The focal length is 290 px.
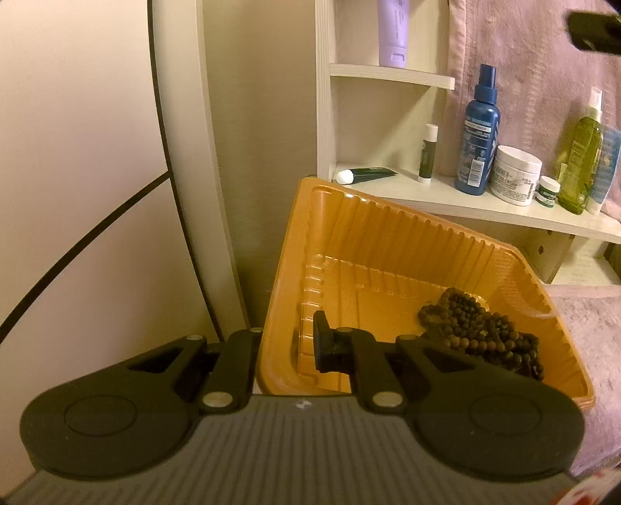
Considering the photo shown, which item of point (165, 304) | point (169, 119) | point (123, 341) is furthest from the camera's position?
point (165, 304)

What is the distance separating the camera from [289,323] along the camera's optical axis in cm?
11.6

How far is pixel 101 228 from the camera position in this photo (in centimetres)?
24.7

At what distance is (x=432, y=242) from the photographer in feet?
0.856

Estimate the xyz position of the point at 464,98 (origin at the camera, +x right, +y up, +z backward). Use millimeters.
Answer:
(190, 174, -266)

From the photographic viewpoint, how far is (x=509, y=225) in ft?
1.157

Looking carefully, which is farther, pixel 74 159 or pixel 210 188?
pixel 210 188

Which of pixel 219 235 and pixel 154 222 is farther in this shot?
pixel 219 235

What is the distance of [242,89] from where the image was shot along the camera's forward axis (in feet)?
1.048

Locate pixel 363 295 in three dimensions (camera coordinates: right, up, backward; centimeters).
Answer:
(5.4, -4.2, -24.7)

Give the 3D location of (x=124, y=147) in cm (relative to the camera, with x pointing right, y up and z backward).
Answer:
(-19.5, 10.9, -26.2)

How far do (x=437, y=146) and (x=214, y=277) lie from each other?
387 mm

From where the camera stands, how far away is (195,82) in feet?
0.951

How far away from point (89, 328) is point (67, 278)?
59 millimetres

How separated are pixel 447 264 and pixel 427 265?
0.076ft

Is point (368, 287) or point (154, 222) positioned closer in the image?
point (368, 287)

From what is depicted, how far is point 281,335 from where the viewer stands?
10.8 centimetres

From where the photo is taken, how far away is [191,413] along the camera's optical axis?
0.169 feet

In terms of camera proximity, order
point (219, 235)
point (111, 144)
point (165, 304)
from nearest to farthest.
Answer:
point (111, 144)
point (165, 304)
point (219, 235)

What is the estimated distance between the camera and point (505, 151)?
262 millimetres

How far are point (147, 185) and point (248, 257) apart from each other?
21.4 centimetres

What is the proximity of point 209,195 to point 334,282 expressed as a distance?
0.228 metres

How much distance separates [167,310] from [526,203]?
49.2cm
